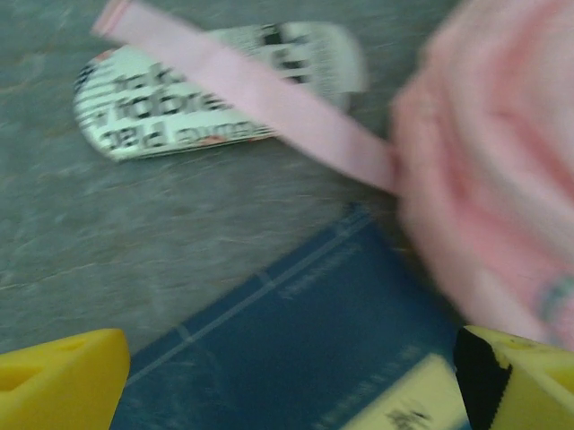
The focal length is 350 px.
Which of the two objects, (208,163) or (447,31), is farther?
(208,163)

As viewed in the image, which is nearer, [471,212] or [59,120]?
[471,212]

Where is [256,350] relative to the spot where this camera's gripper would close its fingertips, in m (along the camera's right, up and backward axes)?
(-0.014, -0.033, -0.082)

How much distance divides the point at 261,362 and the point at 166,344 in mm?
48

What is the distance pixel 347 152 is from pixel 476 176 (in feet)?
0.214

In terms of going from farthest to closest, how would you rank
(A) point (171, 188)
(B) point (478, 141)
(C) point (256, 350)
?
1. (A) point (171, 188)
2. (C) point (256, 350)
3. (B) point (478, 141)

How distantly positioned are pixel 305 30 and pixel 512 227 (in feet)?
0.480

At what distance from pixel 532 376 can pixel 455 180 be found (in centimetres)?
11.2

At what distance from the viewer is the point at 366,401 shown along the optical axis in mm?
172

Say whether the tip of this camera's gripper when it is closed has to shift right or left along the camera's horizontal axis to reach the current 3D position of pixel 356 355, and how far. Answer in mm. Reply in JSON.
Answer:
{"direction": "right", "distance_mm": 36}

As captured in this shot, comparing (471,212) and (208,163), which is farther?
(208,163)

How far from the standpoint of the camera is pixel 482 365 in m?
0.080

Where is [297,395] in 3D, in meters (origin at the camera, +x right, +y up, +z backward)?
(0.007, -0.088, -0.171)

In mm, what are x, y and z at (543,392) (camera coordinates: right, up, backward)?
(46, -31, -61)

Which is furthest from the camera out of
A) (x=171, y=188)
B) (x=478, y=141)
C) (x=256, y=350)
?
(x=171, y=188)

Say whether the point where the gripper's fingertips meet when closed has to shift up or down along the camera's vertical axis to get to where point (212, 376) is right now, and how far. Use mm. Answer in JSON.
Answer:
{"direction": "down", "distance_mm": 44}

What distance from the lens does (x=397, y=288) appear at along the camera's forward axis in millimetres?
190

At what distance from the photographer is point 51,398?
6.9 centimetres

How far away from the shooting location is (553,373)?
6.9cm

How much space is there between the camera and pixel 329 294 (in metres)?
0.186

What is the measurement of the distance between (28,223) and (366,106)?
8.38 inches

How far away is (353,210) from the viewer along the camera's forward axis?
0.206 metres

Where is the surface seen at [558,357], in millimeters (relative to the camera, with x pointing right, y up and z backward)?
(56, -29, -72)

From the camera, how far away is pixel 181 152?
0.684ft

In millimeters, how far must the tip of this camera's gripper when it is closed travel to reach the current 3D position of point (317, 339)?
92

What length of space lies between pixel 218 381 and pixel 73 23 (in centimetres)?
23.9

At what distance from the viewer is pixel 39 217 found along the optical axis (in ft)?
0.641
